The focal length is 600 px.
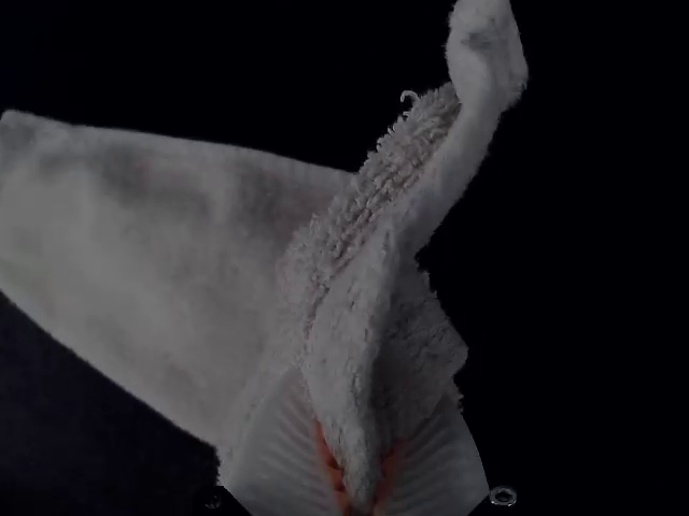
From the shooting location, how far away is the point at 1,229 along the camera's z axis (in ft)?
0.548

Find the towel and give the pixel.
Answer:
[351,354]

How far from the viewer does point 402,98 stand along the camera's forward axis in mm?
224
